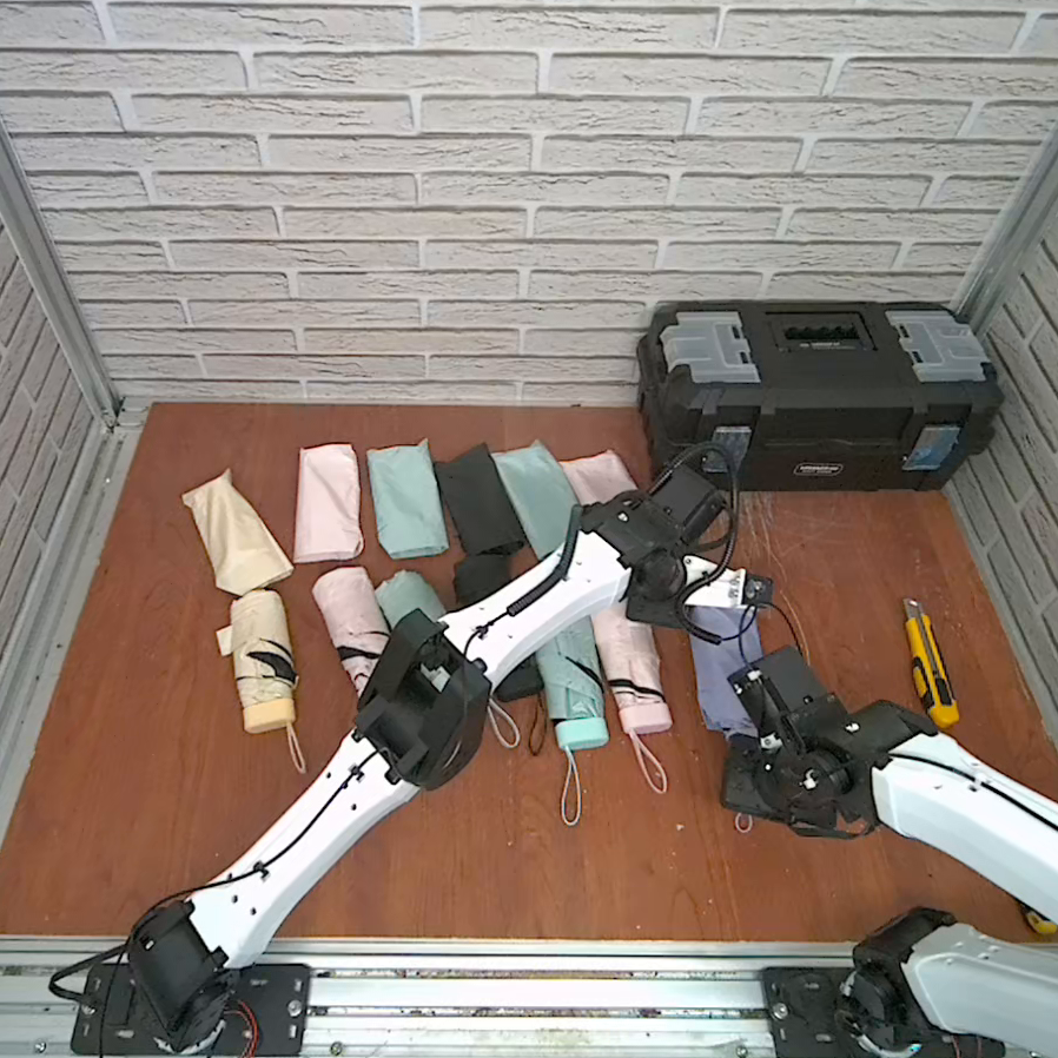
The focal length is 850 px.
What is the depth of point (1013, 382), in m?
1.066
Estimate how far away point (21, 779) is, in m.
0.894
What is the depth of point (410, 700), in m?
0.693
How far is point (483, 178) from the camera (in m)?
1.008
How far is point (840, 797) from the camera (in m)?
0.621
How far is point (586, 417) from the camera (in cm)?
123.5
